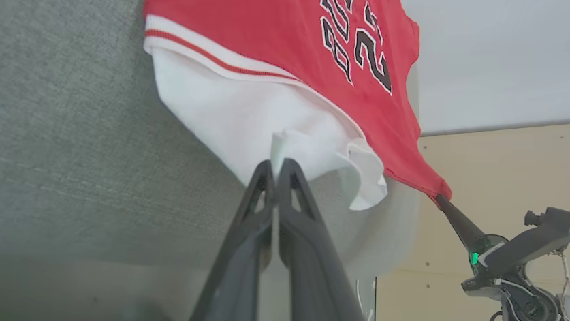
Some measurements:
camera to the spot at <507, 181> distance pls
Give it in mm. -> 1238 mm.
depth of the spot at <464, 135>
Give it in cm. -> 134.9 cm.
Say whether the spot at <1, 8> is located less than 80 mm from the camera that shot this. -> No.
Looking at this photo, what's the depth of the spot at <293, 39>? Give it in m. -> 0.223 m.
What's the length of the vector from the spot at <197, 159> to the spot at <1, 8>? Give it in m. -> 0.118 m.
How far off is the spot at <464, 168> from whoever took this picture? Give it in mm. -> 1317 mm.
